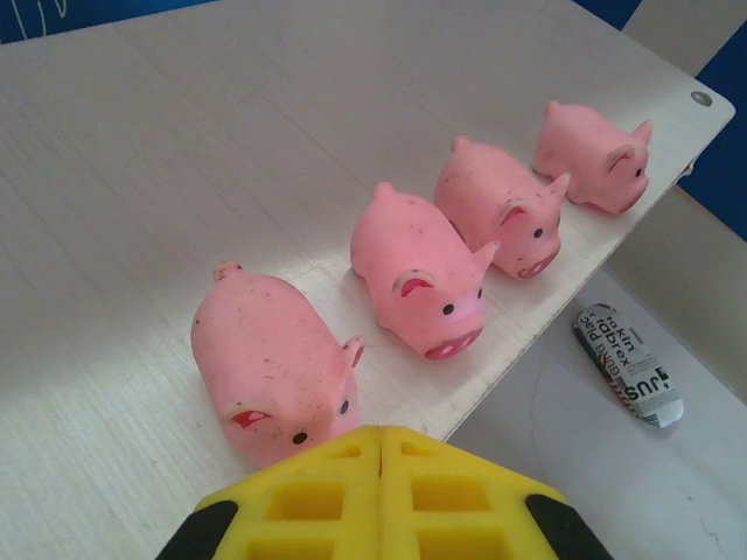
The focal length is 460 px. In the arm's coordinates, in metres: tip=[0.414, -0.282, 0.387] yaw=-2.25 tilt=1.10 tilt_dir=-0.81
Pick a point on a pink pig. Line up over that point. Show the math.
Pink pig: at (276, 370)
Where the gripper would land: (362, 473)
Error right in the image ≈ -0.024 m
Error up in the image ≈ 0.012 m
Image right, in the arm's axes = (cos(yaw), sin(yaw)) = (cos(-2.25), sin(-2.25)) = (-0.628, -0.778)
Image up, in the arm's axes = (-sin(yaw), cos(yaw)) = (0.778, -0.628)
Move = error right · image right + error up · image up = -0.024 · (-0.628, -0.778) + 0.012 · (0.778, -0.628) = (0.024, 0.011) m
Goal = tip + move = (0.414, -0.282) + (0.024, 0.011) = (0.438, -0.271) m
Length of the move = √(0.024² + 0.011²) = 0.026 m
Lined up to begin with (within 0.02 m)? 0.026 ≥ 0.02, so no
